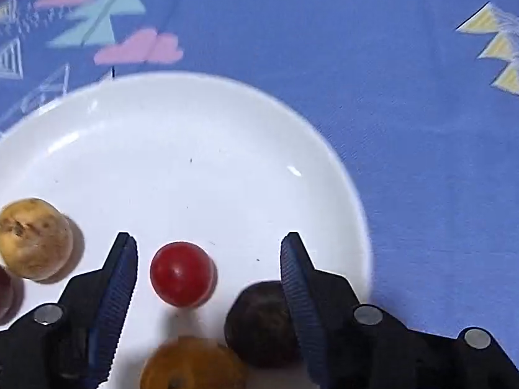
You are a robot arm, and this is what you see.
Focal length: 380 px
[request] Order the dark purple-brown fruit at (261, 325) and the orange speckled fruit at (193, 382) by distance to the camera: which is closest?
[reply] orange speckled fruit
[request] Can you estimate how wide the small bright red tomato-like fruit at (182, 273) actually is in meters? Just the number.
[reply] 0.032
[request] What's the camera depth reading for the small bright red tomato-like fruit at (182, 273) in meters? Just the number.
[reply] 0.168
